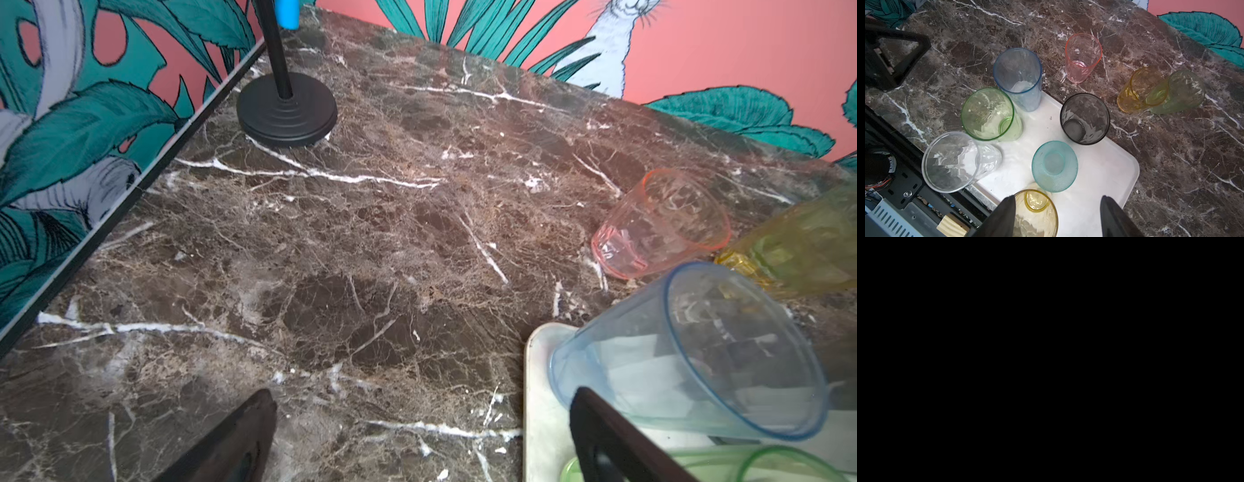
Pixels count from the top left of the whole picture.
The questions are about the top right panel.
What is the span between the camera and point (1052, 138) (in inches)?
14.34

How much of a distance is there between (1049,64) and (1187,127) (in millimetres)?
416

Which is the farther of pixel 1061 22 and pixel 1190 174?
pixel 1061 22

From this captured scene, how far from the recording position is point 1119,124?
1.251 feet

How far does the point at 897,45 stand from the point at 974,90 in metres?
0.256

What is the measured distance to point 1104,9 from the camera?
46.5cm

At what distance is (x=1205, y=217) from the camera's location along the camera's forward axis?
33.4 cm

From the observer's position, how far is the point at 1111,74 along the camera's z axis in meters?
0.414

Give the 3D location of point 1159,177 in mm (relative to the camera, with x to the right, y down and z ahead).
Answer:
(266, 139, 352)

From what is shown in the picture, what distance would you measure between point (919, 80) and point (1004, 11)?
0.302m

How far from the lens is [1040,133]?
0.366 m

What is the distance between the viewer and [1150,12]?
46.7cm

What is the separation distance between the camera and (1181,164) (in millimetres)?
361

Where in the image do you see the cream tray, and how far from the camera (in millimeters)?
(1097, 167), 351 millimeters

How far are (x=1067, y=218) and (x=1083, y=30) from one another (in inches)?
19.27

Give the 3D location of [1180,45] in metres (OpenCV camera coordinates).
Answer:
(0.392, -0.213, 0.443)

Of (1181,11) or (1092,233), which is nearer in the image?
(1092,233)

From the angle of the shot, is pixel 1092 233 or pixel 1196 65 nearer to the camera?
pixel 1092 233
